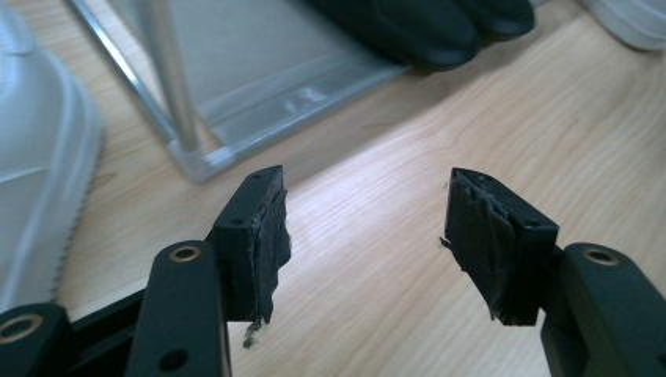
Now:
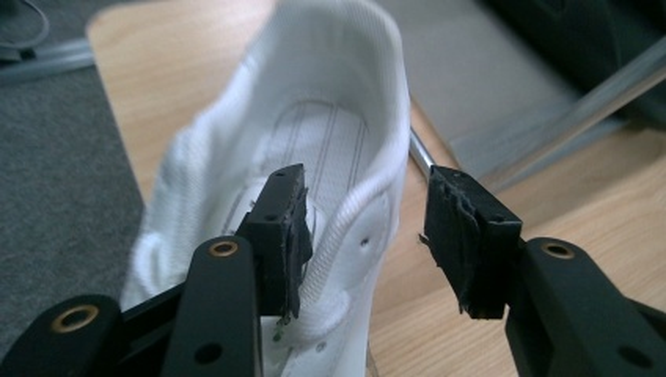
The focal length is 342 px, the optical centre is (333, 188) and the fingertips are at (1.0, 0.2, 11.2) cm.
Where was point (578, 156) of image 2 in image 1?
[357, 105]
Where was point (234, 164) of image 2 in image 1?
out of view
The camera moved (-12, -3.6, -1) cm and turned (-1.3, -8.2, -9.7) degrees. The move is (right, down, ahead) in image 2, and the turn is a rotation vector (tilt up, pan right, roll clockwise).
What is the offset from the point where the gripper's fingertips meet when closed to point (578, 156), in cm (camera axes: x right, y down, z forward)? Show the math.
Same point in image 1: (357, 105)
Lens distortion: small
Corrected for the turn = (357, 105) rotated by (1.3, 8.2, 9.7) degrees = (422, 104)
Disparity in x = 422 - 578 = -156 px
Pixels from centre = 422 - 333 = 89 px
Depth = (focal length · move right - pixels from centre · move ahead) / disparity = (342 · (-12) - 89 · (-1)) / (-156) = (-4104 - (-89)) / (-156) = -4015 / (-156) = 25.7 cm
Right of the camera ≈ 18.7 cm
Down from the camera ≈ -2.5 cm
Offset = (right, down, depth) - fingertips = (18.7, -2.5, 25.7) - (1.0, 0.2, 11.2) = (17.7, -2.7, 14.5) cm
Between the fingers? no
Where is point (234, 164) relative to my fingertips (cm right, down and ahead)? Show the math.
Same point in image 1: out of view, so can't triangulate
Depth ≈ 18.2 cm
Right of the camera = (x - centre x) · depth / focal length = (234 - 333) · 18.2 / 342 = -5.3 cm
Down from the camera = (y - centre y) · depth / focal length = (164 - 188) · 18.2 / 342 = -1.3 cm
Offset = (right, down, depth) - fingertips = (-5.3, -1.3, 18.2) - (1.0, 0.2, 11.2) = (-6.3, -1.5, 7.0) cm
Between the fingers? no
